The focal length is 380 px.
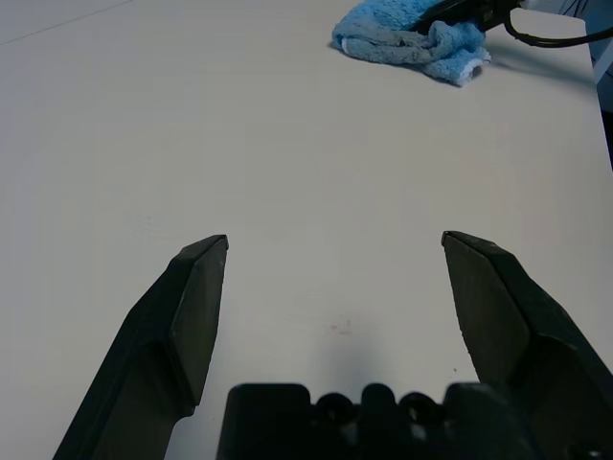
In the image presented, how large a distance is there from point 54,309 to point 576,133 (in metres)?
0.474

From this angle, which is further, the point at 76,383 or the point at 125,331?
the point at 76,383

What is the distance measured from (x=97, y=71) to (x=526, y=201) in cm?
42.6

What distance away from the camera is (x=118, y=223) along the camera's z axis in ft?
0.818

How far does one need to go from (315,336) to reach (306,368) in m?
0.019

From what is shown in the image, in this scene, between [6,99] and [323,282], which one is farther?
[6,99]

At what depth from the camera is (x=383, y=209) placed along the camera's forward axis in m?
0.284

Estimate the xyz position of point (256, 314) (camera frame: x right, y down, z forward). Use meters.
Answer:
(-0.029, 0.048, 0.212)

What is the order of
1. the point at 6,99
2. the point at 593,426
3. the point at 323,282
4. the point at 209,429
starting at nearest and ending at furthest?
the point at 593,426, the point at 209,429, the point at 323,282, the point at 6,99

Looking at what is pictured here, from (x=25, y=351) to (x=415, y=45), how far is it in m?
0.449

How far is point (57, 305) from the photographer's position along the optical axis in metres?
0.204

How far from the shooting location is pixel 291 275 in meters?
0.233

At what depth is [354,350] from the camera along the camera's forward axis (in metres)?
0.203

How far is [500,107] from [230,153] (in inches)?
11.77

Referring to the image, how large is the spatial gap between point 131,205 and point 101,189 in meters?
0.029

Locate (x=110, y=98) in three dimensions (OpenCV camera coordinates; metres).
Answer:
(-0.187, -0.124, 0.355)

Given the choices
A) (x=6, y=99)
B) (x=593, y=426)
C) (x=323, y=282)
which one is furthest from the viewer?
(x=6, y=99)

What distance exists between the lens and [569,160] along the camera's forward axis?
354 mm

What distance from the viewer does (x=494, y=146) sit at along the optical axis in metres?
0.359

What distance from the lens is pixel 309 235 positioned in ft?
0.849

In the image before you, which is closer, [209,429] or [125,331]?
[125,331]

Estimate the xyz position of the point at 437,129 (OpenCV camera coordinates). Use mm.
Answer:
(125, -97, 369)

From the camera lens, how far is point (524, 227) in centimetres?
28.4
